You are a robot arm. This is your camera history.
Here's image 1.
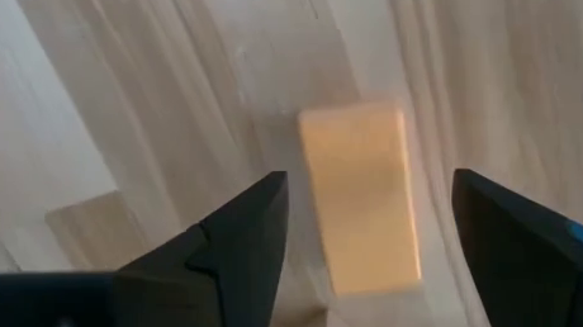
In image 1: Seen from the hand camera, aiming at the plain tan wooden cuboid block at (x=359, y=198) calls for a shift down.
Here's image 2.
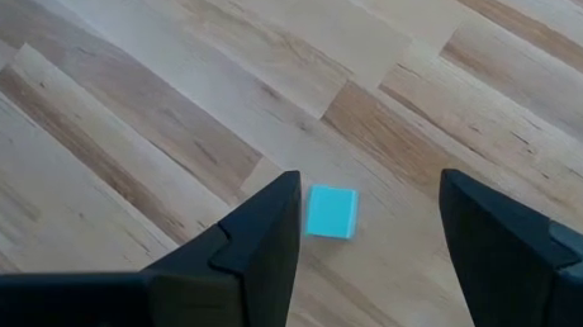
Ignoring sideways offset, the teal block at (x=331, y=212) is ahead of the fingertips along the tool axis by 5.0 inches.
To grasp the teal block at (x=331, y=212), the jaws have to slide left.
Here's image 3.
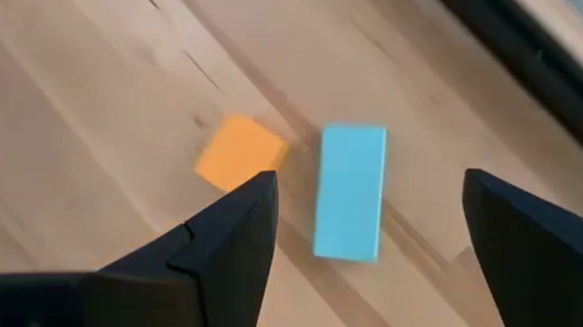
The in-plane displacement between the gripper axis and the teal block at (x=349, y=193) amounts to 0.2 inches left and 1.7 inches down.
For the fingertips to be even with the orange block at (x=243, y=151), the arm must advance 2.6 inches.
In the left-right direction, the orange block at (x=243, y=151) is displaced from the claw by 2.0 inches left.
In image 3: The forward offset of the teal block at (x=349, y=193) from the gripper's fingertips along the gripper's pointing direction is 2.7 inches.
